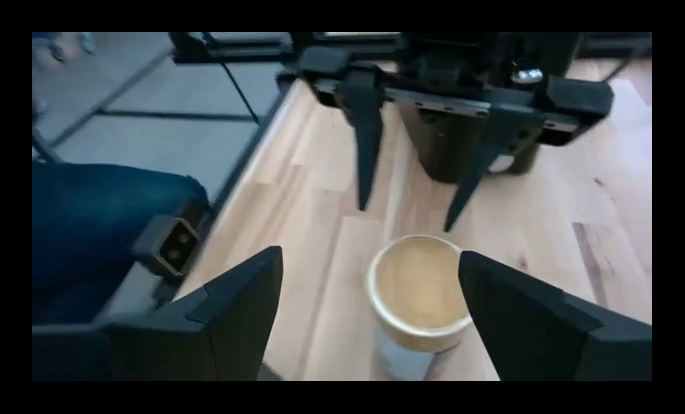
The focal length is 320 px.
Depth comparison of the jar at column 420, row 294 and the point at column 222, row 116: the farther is the point at column 222, row 116.
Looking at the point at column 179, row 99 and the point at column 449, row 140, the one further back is the point at column 179, row 99.
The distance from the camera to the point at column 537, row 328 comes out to 7.0 cm.
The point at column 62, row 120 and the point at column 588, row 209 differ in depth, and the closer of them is the point at column 588, row 209.
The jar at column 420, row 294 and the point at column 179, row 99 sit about 239.6 cm from each other.
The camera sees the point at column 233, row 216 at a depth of 35.1 cm.
